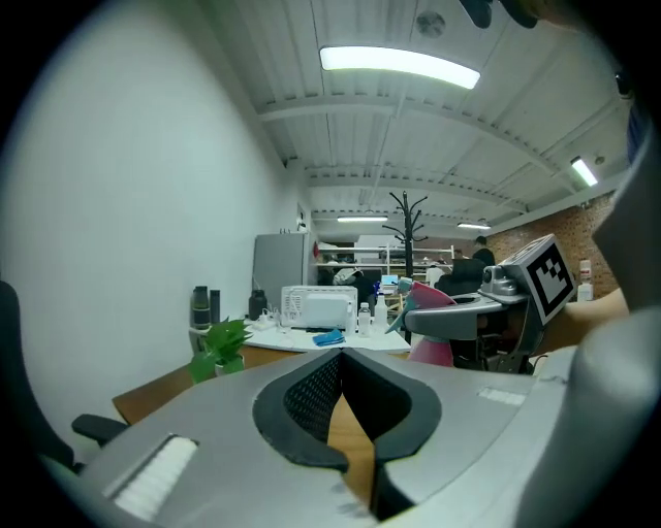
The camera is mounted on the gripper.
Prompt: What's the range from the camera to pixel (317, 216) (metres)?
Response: Approx. 3.999 m

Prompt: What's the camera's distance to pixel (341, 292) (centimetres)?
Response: Approx. 86.8 cm

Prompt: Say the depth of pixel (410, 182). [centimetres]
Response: Approx. 243.5 cm

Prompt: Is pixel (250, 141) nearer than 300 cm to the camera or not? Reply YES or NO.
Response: YES

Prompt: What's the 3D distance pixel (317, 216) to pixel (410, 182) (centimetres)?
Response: Approx. 239.0 cm

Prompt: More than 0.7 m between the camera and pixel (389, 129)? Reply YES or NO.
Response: YES

